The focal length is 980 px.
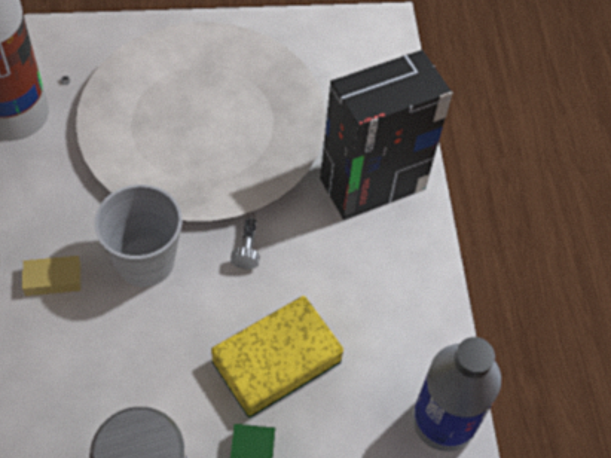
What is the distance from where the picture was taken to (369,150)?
919 mm

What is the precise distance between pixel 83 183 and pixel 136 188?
11.6cm

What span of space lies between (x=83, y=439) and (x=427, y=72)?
45.7 cm

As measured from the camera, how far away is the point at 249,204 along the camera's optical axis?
100.0cm

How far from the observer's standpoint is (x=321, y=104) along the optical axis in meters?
1.069

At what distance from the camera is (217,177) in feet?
3.377

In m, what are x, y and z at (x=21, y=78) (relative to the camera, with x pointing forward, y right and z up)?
(0.977, -0.286, 0.152)

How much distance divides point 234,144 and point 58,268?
0.231 metres

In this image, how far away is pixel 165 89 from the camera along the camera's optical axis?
3.563 feet

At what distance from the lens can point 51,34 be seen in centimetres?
112.5

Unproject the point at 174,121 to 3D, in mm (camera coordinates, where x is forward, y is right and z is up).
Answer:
(1065, -143, 118)

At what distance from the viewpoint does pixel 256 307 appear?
3.146 feet

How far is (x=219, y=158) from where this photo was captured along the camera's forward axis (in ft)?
3.419
